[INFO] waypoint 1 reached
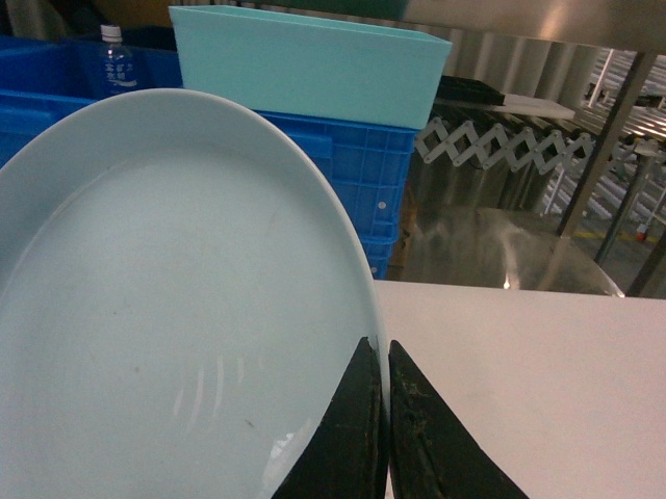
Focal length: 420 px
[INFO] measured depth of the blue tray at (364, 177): 55.9 cm
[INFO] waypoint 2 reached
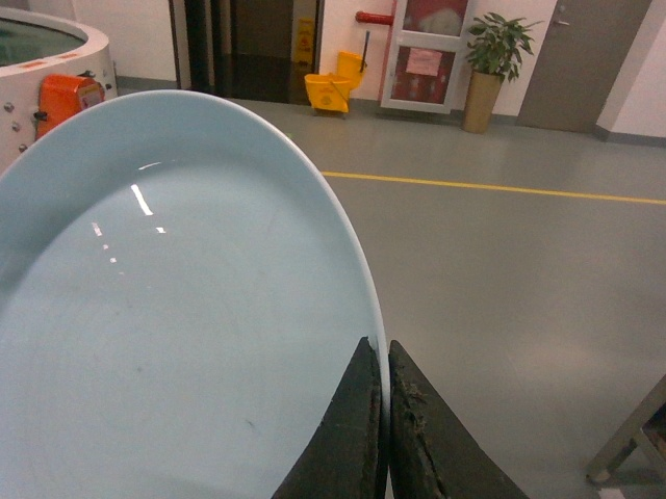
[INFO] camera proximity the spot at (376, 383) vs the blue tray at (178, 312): The spot at (376, 383)
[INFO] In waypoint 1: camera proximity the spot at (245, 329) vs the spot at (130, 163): The spot at (245, 329)
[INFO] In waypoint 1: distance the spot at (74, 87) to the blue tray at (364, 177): 66.0 cm
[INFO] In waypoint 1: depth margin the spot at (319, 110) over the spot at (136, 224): 36.7 cm
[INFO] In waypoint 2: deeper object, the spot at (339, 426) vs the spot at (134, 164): The spot at (134, 164)
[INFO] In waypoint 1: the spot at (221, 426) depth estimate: 11.9 cm
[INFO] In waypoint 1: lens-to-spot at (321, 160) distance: 54.3 cm
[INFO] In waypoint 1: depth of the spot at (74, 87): 82.3 cm
